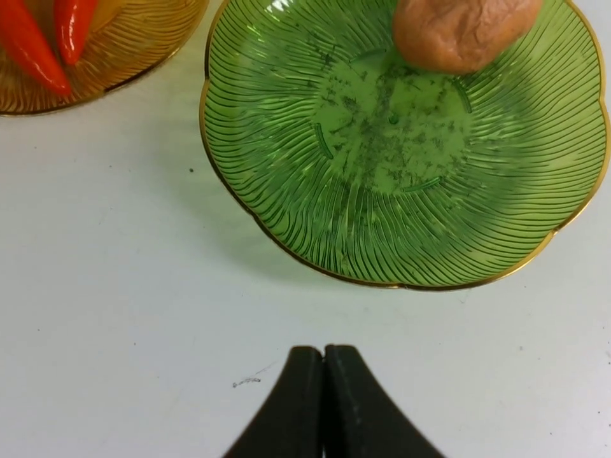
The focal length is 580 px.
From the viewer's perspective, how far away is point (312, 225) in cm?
36.0

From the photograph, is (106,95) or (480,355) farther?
(106,95)

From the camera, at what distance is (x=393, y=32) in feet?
1.25

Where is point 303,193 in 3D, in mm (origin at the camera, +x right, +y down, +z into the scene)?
(-1, -23, 373)

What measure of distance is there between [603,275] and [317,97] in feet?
0.72

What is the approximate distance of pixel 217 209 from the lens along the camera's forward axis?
37.6 centimetres

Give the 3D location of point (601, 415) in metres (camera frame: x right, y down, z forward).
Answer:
(0.174, 0.110, 0.340)

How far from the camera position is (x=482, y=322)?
35.6cm

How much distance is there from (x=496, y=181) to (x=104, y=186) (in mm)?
257

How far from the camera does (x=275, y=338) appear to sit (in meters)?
0.35

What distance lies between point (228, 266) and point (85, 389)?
110 millimetres

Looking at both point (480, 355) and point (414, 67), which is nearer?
point (480, 355)

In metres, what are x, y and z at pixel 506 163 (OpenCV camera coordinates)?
(0.132, -0.043, 0.382)

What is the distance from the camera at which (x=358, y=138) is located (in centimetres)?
39.1

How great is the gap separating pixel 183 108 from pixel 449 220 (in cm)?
19.3

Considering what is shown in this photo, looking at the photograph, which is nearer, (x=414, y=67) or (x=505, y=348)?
(x=505, y=348)

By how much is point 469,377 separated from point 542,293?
0.07 meters

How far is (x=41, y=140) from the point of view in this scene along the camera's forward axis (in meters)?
0.39

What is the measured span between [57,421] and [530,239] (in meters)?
0.29

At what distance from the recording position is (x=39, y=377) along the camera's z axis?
342mm

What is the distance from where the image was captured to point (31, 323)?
35.2 cm
